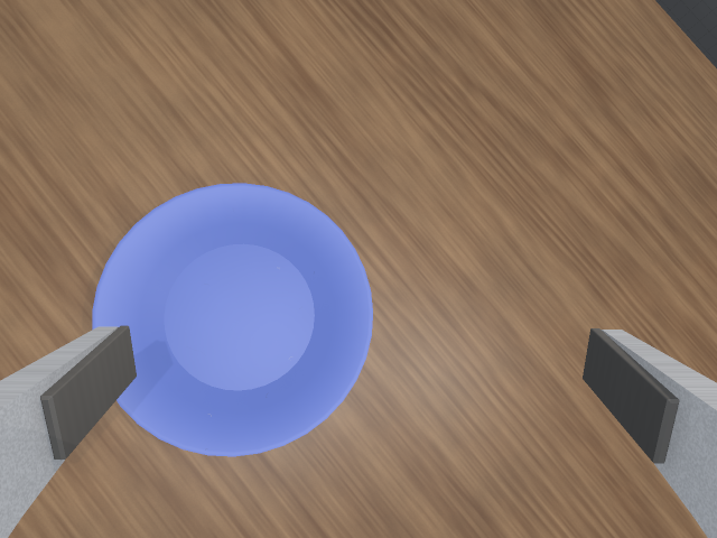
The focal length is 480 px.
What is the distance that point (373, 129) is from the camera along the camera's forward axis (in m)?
0.379

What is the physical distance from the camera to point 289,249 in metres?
0.342

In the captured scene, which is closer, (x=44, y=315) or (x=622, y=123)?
(x=44, y=315)

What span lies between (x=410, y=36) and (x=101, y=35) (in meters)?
0.239

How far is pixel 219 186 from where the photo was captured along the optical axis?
327mm

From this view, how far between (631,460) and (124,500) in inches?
13.97

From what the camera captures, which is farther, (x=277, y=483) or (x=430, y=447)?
(x=430, y=447)

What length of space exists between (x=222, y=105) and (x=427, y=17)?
190 millimetres

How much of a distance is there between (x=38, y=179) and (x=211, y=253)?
0.127 m

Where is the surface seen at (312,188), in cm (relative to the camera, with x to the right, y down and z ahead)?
(-3.5, -6.0, 36.1)

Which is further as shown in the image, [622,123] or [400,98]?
[622,123]

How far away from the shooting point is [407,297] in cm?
35.6

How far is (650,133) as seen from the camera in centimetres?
42.1

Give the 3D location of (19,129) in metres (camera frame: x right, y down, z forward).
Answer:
(-0.236, -0.097, 0.334)

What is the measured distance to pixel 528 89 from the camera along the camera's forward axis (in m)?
0.410

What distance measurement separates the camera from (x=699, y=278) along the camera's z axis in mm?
400

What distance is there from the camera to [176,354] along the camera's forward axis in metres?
0.318

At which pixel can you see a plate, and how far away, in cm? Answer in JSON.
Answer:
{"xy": [236, 318], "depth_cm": 32.9}
